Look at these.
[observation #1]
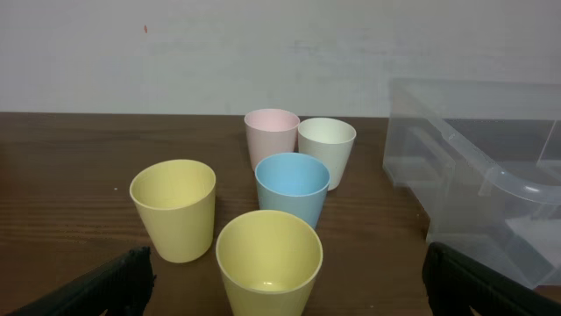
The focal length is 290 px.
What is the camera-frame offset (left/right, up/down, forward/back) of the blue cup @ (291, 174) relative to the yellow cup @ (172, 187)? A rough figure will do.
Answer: 0.12 metres to the right; 0.01 metres up; 0.03 metres forward.
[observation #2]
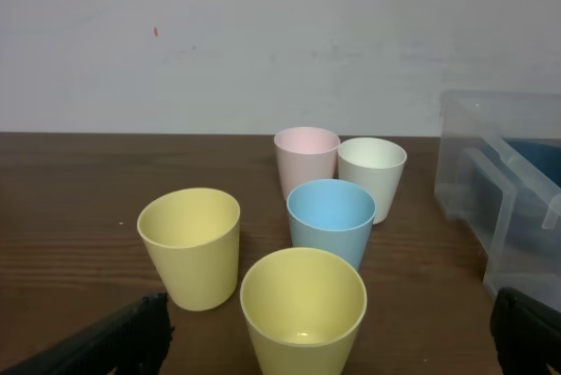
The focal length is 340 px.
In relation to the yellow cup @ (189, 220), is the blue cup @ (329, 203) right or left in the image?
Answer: Right.
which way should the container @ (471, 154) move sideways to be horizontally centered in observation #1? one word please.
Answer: Left.
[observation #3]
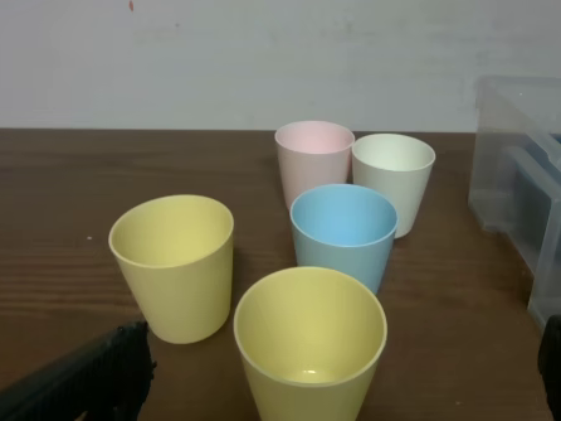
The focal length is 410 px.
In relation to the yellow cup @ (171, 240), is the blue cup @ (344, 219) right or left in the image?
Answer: Right.
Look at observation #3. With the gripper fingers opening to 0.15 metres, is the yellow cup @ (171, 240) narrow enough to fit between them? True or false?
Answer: True.
